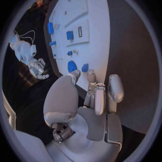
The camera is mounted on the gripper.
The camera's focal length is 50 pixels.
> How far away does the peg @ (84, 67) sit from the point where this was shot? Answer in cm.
13.3 cm
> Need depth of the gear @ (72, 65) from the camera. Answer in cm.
18.4 cm
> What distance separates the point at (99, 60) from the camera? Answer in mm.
114 mm
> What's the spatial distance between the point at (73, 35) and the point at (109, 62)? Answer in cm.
12.7 cm
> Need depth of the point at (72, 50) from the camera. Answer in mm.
163 mm
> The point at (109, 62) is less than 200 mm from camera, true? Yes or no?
Yes
